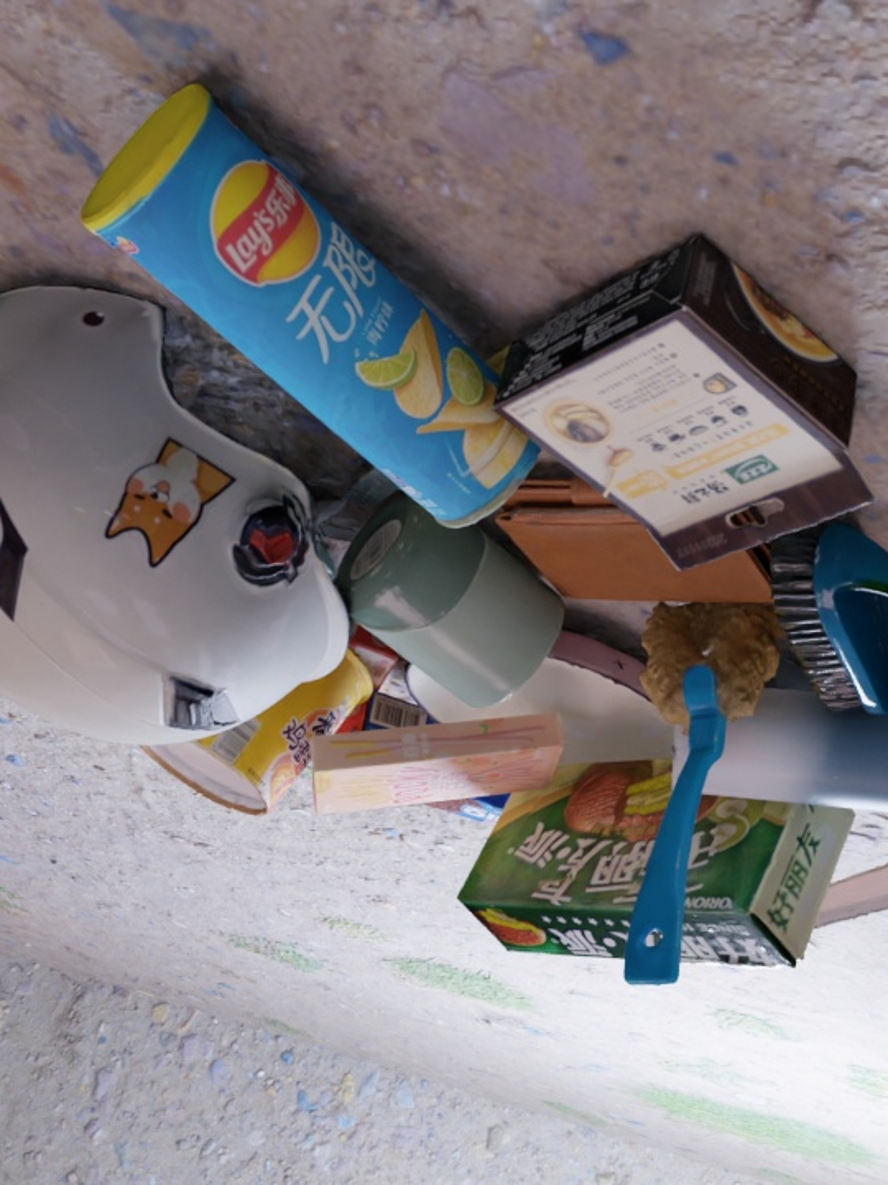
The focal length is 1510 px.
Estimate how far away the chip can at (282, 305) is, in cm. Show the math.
Edges: (127, 139), (502, 506)
Physical size parallel to the image plane ~ 22.3 cm
Apparent size = sqrt((502 - 127)**2 + (506 - 139)**2) = 525 px
Distance = focal length * physical size / apparent size = 1510 * 22.3 / 525 = 64.1 cm
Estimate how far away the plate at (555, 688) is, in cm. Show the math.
Edges: (406, 681), (641, 668)
Physical size parallel to the image plane ~ 15.2 cm
Apparent size = sqrt((641 - 406)**2 + (681 - 668)**2) = 235 px
Distance = focal length * physical size / apparent size = 1510 * 15.2 / 235 = 97.7 cm
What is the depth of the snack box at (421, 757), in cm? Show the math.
Edges: (311, 774), (563, 749)
Physical size parallel to the image plane ~ 16.1 cm
Apparent size = sqrt((563 - 311)**2 + (774 - 749)**2) = 253 px
Distance = focal length * physical size / apparent size = 1510 * 16.1 / 253 = 96.1 cm
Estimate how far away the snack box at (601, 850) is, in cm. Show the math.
Edges: (480, 852), (834, 875)
Physical size parallel to the image plane ~ 22.1 cm
Apparent size = sqrt((834 - 480)**2 + (875 - 852)**2) = 355 px
Distance = focal length * physical size / apparent size = 1510 * 22.1 / 355 = 94.0 cm
